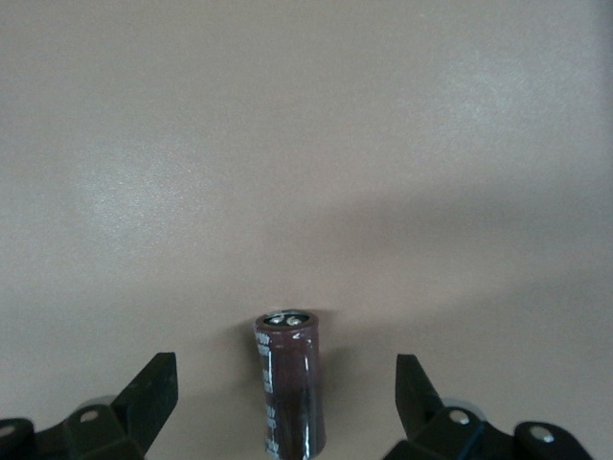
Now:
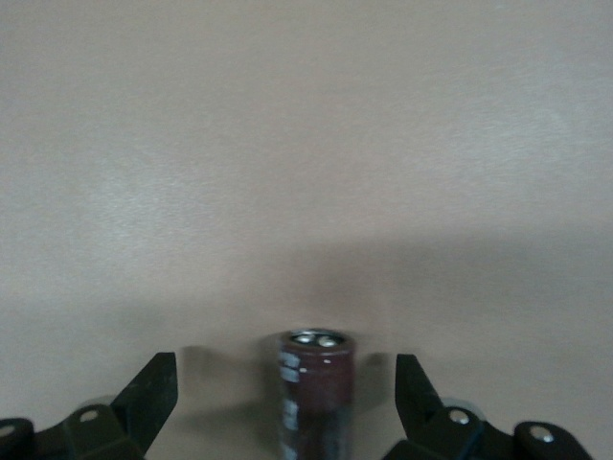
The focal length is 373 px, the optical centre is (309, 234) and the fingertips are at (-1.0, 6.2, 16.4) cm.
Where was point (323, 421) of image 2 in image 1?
[298, 399]
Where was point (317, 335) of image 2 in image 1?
[286, 316]
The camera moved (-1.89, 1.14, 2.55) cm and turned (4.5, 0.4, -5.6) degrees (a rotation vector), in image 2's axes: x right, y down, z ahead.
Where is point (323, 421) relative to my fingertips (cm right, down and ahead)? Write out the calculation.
In image 1: (298, 399)
Lens distortion: small
Corrected for the turn = (298, 399) rotated by (-4.5, -0.4, 5.6) degrees = (277, 433)
Disparity in x = 277 - 323 = -46 px
Pixels from centre = 277 - 309 = -32 px
Depth = (focal length · move right - pixels from centre · move ahead) / disparity = (373 · (-1.89) - (-32) · 2.55) / (-46) = (-704.97 - (-81.6)) / (-46) = -623.37 / (-46) = 13.6 cm
Right of the camera = (x - centre x) · depth / focal length = (323 - 309) · 13.6 / 373 = 0.5 cm
Down from the camera = (y - centre y) · depth / focal length = (421 - 234) · 13.6 / 373 = 6.8 cm
From the fingertips = (right, down, depth) - fingertips = (0.5, 6.8, 13.6) - (-1.0, 6.2, 16.4) = (1.5, 0.6, -2.8) cm
Would closing now pinch that exact spot? maybe
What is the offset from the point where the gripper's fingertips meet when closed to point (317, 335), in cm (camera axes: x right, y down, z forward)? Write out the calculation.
In image 1: (286, 316)
Lens distortion: small
Corrected for the turn = (286, 316) rotated by (-4.5, -0.4, 5.6) degrees = (273, 344)
Disparity in x = 273 - 317 = -44 px
Pixels from centre = 273 - 309 = -36 px
Depth = (focal length · move right - pixels from centre · move ahead) / disparity = (373 · (-1.89) - (-36) · 2.55) / (-44) = (-704.97 - (-91.8)) / (-44) = -613.17 / (-44) = 13.9 cm
Right of the camera = (x - centre x) · depth / focal length = (317 - 309) · 13.9 / 373 = 0.3 cm
Down from the camera = (y - centre y) · depth / focal length = (335 - 234) · 13.9 / 373 = 3.8 cm
From the fingertips = (right, down, depth) - fingertips = (0.3, 3.8, 13.9) - (-1.0, 6.2, 16.4) = (1.3, -2.4, -2.5) cm
Would closing now pinch that exact spot? no
